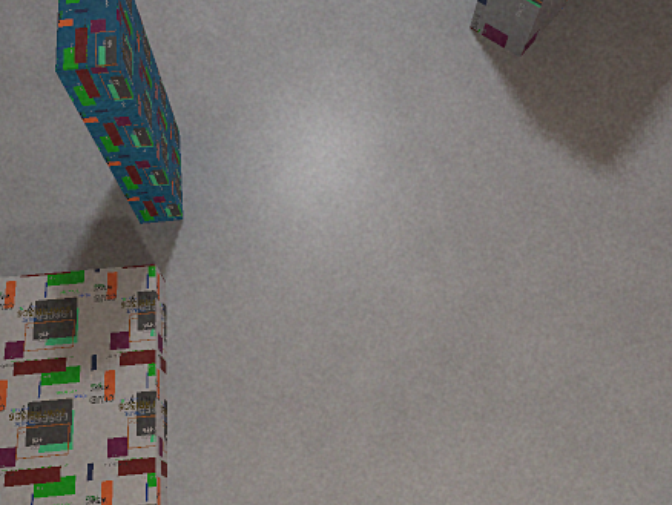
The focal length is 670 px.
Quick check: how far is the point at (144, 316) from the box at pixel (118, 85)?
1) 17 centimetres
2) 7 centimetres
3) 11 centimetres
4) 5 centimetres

1

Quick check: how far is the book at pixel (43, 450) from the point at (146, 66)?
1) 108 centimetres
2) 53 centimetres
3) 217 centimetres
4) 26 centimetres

4

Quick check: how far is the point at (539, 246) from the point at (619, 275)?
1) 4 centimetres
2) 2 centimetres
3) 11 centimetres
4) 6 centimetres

4

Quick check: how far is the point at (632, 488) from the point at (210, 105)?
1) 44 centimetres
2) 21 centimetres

1

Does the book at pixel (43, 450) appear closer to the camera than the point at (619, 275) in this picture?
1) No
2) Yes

2

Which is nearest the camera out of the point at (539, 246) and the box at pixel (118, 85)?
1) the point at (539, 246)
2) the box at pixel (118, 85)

2

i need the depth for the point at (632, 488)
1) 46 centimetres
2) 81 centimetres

1

